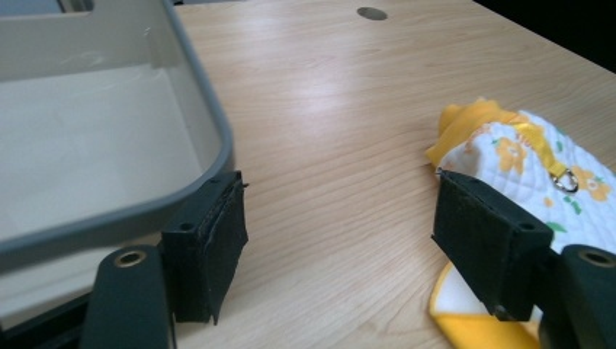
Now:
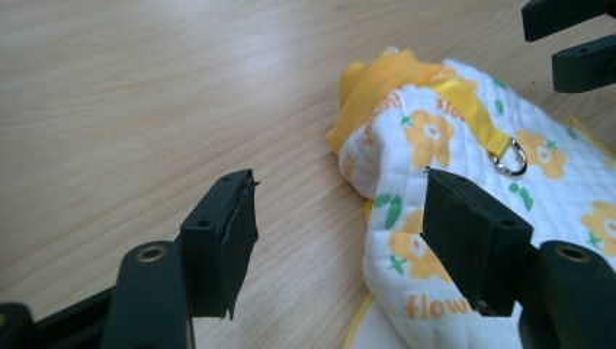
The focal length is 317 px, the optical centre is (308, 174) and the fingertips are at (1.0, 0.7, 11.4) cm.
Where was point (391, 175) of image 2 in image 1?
[485, 171]
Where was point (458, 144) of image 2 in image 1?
[529, 163]
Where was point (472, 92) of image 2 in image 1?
[540, 133]
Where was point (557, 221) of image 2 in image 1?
[599, 227]
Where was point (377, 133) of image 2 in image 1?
[475, 146]
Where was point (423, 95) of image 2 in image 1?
[506, 129]
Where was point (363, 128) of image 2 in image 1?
[463, 144]
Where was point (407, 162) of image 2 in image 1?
[495, 166]
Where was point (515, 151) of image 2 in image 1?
[568, 177]
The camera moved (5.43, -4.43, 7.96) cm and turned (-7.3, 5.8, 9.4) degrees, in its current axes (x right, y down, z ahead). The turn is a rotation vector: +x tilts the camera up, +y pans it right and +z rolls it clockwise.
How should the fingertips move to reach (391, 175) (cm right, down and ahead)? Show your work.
In image 1: (485, 171)
Lens distortion: small
Without the rotation = (485, 171) rotated by (7.3, -5.8, -9.4) degrees = (441, 106)
Parallax in y = 106 - 175 = -69 px
Pixels from centre = 106 - 174 = -68 px
Depth = (focal length · move down - pixels from centre · move ahead) / parallax = (317 · (-4.43) - (-68) · 7.96) / (-69) = (-1404.31 - (-541.28)) / (-69) = -863.03 / (-69) = 12.5 cm
Right of the camera = (x - centre x) · depth / focal length = (391 - 308) · 12.5 / 317 = 3.3 cm
Down from the camera = (y - centre y) · depth / focal length = (175 - 174) · 12.5 / 317 = 0.0 cm
Offset = (right, down, depth) - fingertips = (3.3, 0.0, 12.5) - (1.0, 0.7, 11.4) = (2.3, -0.7, 1.1) cm
Is that point where the fingertips would close? maybe
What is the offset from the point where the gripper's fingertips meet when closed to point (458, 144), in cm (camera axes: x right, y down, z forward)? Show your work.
In image 1: (529, 163)
Lens distortion: small
Without the rotation = (529, 163) rotated by (7.3, -5.8, -9.4) degrees = (480, 92)
Parallax in y = 92 - 144 = -52 px
Pixels from centre = 92 - 174 = -82 px
Depth = (focal length · move down - pixels from centre · move ahead) / parallax = (317 · (-4.43) - (-82) · 7.96) / (-52) = (-1404.31 - (-652.72)) / (-52) = -751.59 / (-52) = 14.5 cm
Right of the camera = (x - centre x) · depth / focal length = (458 - 308) · 14.5 / 317 = 6.9 cm
Down from the camera = (y - centre y) · depth / focal length = (144 - 174) · 14.5 / 317 = -1.4 cm
Offset = (right, down, depth) - fingertips = (6.9, -1.4, 14.5) - (1.0, 0.7, 11.4) = (5.9, -2.1, 3.1) cm
Is that point where the fingertips would close? no
